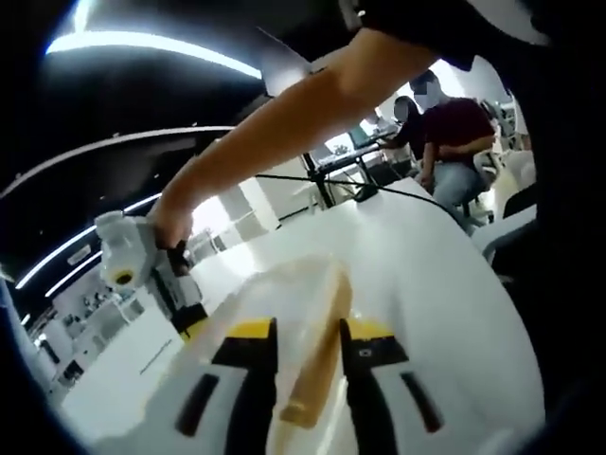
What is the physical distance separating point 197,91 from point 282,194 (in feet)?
10.695

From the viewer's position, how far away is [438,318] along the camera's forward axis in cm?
13.9

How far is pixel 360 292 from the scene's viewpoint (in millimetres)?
238

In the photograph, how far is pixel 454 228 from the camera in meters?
0.237

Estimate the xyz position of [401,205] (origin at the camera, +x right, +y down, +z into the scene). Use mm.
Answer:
(220, -50, 429)

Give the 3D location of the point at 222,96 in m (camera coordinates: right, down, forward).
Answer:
(-1.521, -2.331, 2.770)

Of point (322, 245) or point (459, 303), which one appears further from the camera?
point (322, 245)

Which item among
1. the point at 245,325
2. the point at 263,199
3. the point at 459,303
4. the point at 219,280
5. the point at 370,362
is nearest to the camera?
the point at 370,362

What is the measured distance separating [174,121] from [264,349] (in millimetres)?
3811

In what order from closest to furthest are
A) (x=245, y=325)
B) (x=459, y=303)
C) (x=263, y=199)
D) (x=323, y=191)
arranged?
(x=245, y=325)
(x=459, y=303)
(x=323, y=191)
(x=263, y=199)

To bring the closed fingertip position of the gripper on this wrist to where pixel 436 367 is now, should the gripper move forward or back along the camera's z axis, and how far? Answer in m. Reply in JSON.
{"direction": "back", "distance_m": 0.026}

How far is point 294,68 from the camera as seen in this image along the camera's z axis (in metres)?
0.761

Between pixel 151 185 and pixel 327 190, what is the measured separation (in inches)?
198.84

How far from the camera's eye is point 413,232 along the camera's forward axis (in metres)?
0.298

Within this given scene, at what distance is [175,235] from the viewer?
20.7 centimetres

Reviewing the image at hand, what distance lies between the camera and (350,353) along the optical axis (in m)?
0.075

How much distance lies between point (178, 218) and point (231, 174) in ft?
0.286

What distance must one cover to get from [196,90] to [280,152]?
10.718ft

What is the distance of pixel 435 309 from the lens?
0.150 metres

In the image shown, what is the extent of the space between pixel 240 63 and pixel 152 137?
200.9 cm

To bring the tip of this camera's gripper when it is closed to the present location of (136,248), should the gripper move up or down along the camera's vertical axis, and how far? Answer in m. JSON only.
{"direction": "up", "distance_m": 0.027}

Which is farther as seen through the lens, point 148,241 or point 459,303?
point 148,241

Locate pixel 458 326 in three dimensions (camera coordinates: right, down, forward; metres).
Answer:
(0.129, 0.085, 0.117)

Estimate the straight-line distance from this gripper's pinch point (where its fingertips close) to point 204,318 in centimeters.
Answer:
13.2

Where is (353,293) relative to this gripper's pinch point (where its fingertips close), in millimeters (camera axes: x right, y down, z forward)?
(63, 36, 119)

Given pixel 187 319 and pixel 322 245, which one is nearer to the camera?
pixel 187 319

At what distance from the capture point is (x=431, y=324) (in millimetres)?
138
